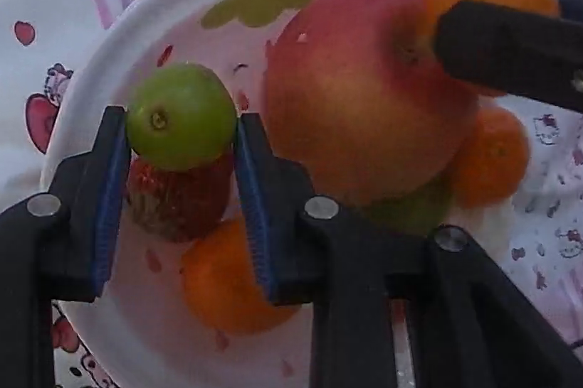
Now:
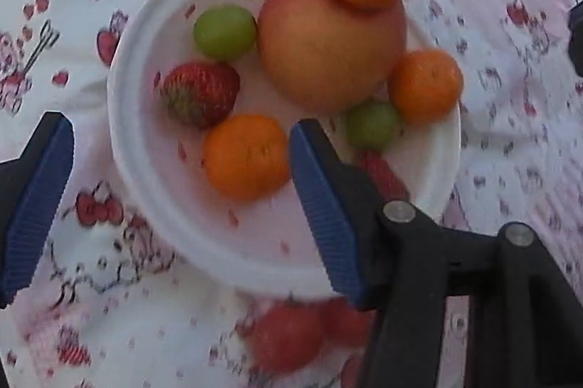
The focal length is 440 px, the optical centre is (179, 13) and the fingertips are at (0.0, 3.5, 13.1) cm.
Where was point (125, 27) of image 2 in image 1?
[68, 88]
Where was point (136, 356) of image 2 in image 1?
out of view
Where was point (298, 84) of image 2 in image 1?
[323, 157]
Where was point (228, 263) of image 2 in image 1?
out of view
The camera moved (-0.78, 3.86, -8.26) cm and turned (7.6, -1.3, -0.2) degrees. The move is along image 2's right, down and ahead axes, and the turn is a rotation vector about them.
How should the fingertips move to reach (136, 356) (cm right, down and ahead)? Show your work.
In image 1: out of view, so can't triangulate
Depth ~ 15.4 cm
Right of the camera ~ -2.0 cm
Down from the camera ~ 15.7 cm
Offset = (right, down, depth) - fingertips = (-2.0, 15.7, 15.4) - (0.0, 3.5, 13.1) = (-2.0, 12.2, 2.3) cm
Between the fingers? no
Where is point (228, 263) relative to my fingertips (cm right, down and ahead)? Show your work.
In image 1: out of view, so can't triangulate
Depth ~ 16.8 cm
Right of the camera ~ 2.1 cm
Down from the camera ~ 10.9 cm
Offset = (right, down, depth) - fingertips = (2.1, 10.9, 16.8) - (0.0, 3.5, 13.1) = (2.1, 7.4, 3.7) cm
Between the fingers? no
